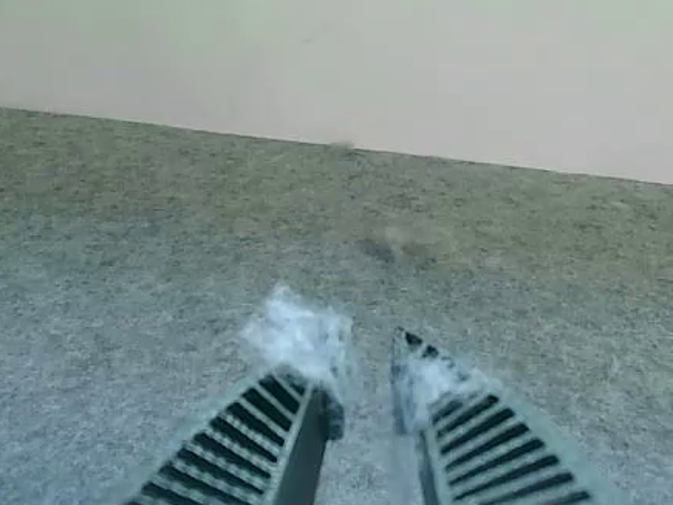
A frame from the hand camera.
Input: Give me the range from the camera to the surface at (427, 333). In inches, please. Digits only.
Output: 13
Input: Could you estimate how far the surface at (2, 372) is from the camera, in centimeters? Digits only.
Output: 28
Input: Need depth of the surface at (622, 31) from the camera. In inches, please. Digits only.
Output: 16
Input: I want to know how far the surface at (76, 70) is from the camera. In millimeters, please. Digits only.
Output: 443
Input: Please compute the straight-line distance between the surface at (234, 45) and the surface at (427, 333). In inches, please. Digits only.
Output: 9
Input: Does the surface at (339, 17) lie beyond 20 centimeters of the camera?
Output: yes
